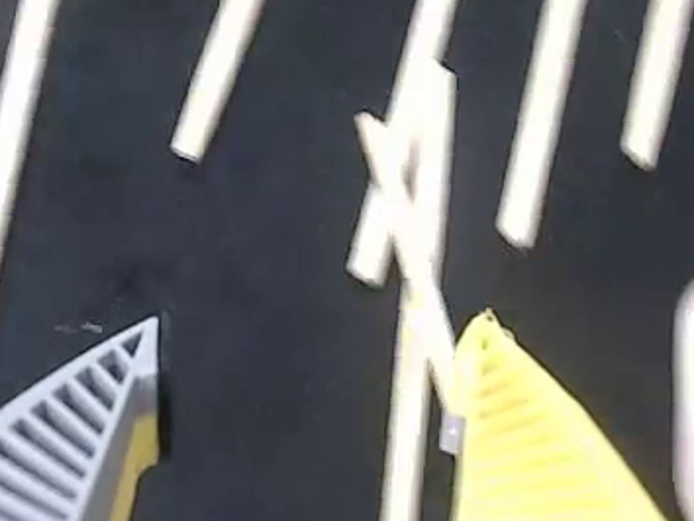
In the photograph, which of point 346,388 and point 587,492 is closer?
point 587,492

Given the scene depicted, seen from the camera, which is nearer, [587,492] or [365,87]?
[587,492]

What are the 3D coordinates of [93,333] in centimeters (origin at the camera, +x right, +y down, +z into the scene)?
(-6.3, 1.9, 21.8)

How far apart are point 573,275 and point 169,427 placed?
0.109 m

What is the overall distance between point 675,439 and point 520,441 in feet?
0.441

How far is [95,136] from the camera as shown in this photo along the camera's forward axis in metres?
0.237

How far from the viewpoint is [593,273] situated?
0.240 meters

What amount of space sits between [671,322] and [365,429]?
81mm

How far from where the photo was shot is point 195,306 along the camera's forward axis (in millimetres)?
224

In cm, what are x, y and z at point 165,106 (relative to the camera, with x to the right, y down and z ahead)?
(-5.0, -4.3, 24.3)

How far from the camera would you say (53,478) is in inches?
3.85

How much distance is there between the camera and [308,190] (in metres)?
0.238

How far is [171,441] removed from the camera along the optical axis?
0.213 meters

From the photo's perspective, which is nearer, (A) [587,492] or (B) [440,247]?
(A) [587,492]

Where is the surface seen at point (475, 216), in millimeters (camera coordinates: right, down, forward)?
(33, -12, 241)

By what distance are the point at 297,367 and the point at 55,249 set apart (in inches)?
2.72

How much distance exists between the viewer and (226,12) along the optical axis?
254 mm

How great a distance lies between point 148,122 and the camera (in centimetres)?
24.0

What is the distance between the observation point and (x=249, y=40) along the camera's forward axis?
25.3 cm

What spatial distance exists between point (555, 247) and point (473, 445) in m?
0.140

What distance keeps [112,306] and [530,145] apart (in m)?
0.120
